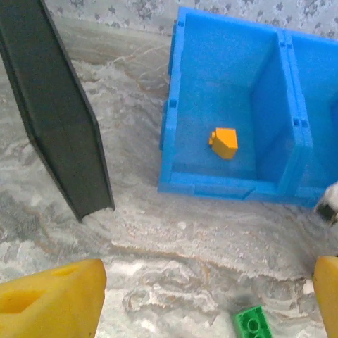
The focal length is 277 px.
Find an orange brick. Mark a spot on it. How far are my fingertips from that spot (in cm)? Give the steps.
Where the fingertips would meet: pixel (208, 273), depth: about 9.3 cm
Orange brick: pixel (223, 142), depth: about 37.8 cm
Forward = object depth - fingertip depth = 37.8 - 9.3 = 28.5 cm
Right of the fingertips: about 2.4 cm
Down from the fingertips: about -7.2 cm
Total distance = sqrt(forward^2 + right^2 + down^2) = sqrt(28.5^2 + 2.4^2 + (-7.2)^2) = 29.5 cm
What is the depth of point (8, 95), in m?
0.384
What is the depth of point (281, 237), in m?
0.370
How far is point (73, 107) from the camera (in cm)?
19.1
